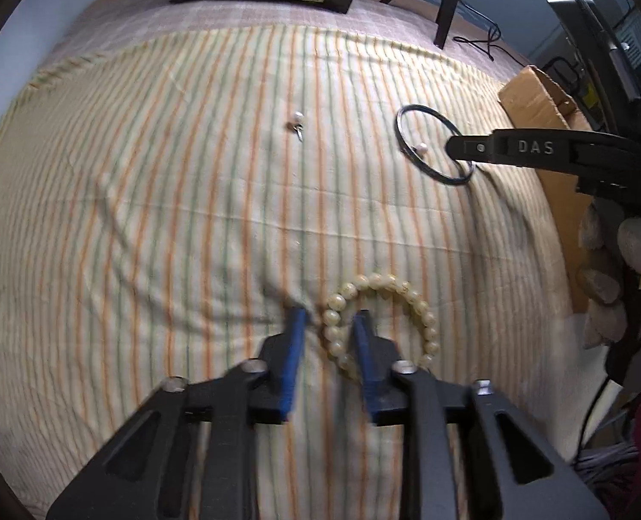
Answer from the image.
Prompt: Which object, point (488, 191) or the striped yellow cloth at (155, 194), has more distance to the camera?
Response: Of point (488, 191) and the striped yellow cloth at (155, 194), the more remote from the camera is point (488, 191).

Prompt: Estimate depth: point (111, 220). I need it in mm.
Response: In camera coordinates, point (111, 220) has a depth of 105 millimetres.

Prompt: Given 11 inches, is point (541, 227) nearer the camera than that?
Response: Yes.

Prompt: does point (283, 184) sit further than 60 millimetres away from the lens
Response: Yes.

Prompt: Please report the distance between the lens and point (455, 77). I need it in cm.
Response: The camera sees point (455, 77) at a depth of 19.7 centimetres.

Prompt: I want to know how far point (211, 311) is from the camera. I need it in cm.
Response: Point (211, 311) is at a depth of 11.0 centimetres.

